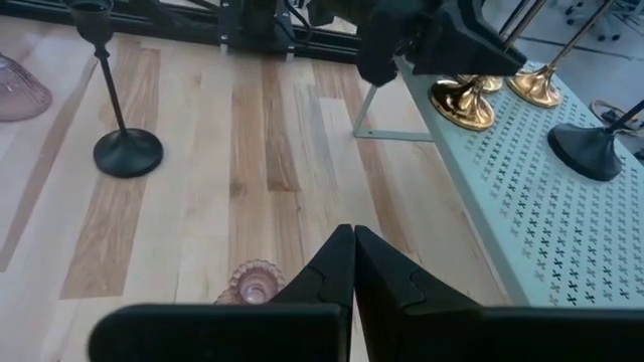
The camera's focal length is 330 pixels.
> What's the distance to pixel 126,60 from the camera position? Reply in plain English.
Pixel 126,60 sits 0.455 m from the camera.
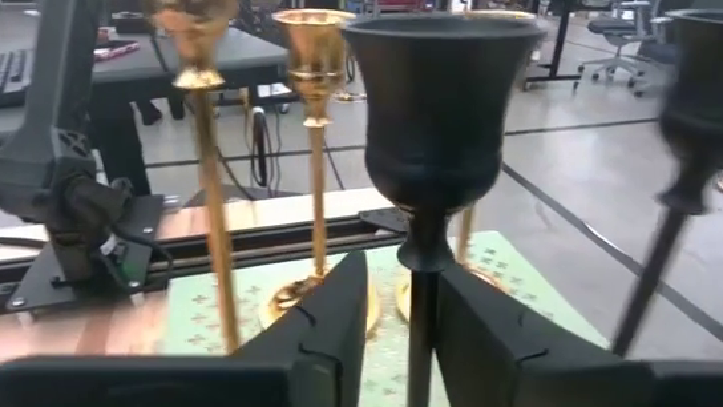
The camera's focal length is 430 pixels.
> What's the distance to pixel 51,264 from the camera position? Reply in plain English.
Pixel 51,264 sits 0.474 m from the camera.
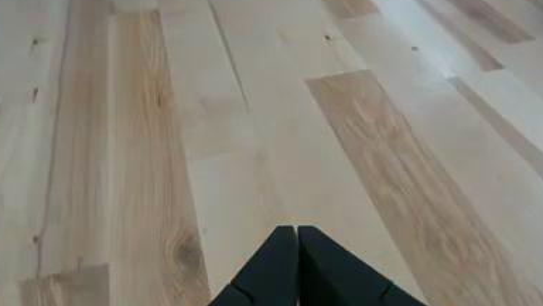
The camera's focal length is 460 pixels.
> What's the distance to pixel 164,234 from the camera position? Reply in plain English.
Pixel 164,234 sits 0.223 m from the camera.
